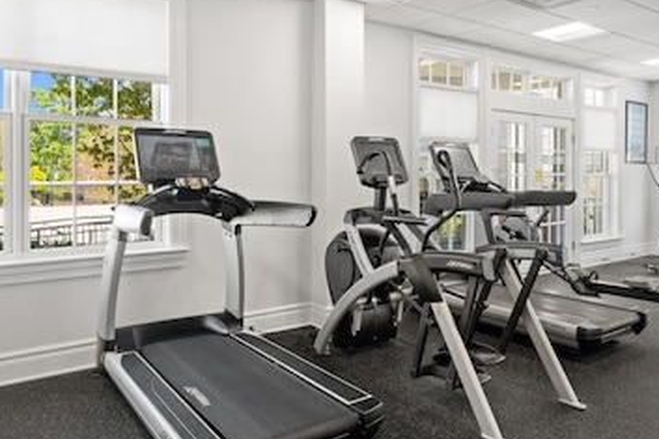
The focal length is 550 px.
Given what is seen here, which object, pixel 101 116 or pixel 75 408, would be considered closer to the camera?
pixel 75 408

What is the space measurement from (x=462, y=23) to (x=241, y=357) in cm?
379

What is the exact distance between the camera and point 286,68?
4.65m

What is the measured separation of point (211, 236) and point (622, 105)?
6.58 meters

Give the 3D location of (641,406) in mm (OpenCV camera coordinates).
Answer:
(1774, 1052, 3153)

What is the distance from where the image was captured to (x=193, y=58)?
13.7 feet

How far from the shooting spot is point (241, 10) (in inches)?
173

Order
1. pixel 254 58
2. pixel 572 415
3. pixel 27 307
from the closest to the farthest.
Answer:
pixel 572 415
pixel 27 307
pixel 254 58

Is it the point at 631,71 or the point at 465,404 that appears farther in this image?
the point at 631,71

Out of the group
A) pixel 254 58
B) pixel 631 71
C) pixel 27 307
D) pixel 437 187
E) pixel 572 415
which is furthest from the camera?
pixel 631 71

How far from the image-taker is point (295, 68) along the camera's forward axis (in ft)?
15.4

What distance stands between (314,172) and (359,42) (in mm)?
1218

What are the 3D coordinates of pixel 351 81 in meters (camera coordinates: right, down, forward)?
(0.20, -1.21, 4.74)

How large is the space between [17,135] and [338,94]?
238cm

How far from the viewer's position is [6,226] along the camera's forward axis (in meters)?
3.73

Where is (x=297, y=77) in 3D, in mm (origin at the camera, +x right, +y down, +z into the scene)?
(-268, -1232, 4722)

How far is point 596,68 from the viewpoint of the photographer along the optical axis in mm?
7277

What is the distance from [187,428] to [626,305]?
4.16 meters

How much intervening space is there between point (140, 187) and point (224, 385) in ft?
6.10

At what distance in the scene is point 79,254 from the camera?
3.89 m

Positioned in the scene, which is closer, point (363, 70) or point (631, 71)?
point (363, 70)

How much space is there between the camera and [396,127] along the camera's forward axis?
541cm

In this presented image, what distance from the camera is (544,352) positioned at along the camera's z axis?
321 cm
